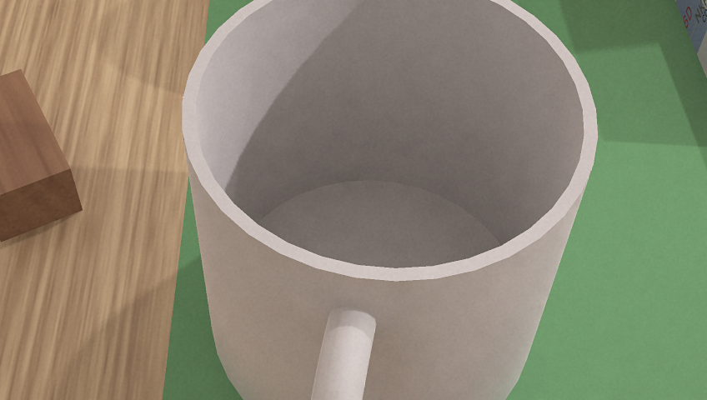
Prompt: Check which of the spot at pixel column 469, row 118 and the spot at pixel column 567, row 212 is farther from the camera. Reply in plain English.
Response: It would be the spot at pixel column 469, row 118.

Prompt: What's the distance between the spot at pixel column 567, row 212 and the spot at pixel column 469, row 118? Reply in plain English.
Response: Somewhere around 7.6 cm.

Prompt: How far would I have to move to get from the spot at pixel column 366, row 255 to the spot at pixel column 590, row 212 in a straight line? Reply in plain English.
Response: 7.2 cm or so.

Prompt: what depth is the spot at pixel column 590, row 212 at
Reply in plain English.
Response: 32.6 cm.

